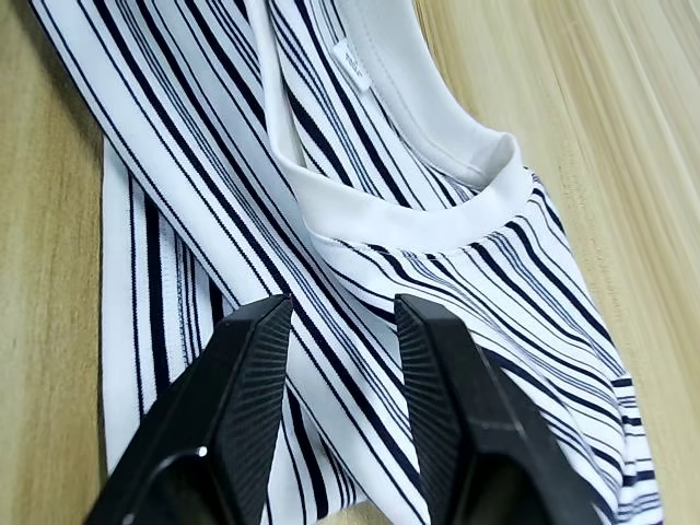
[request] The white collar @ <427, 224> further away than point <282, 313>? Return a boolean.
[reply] true
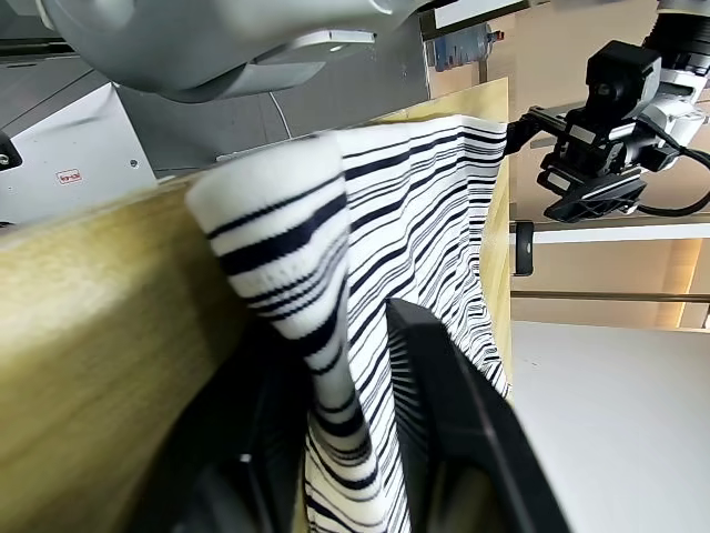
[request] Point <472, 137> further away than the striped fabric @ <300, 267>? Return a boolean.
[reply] true
